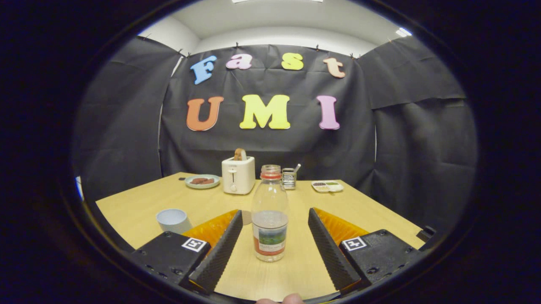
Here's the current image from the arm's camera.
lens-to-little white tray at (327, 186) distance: 626 mm
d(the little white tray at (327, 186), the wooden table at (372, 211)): 286 mm
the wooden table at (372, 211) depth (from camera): 360 mm
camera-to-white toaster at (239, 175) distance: 575 mm
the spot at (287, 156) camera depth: 922 mm
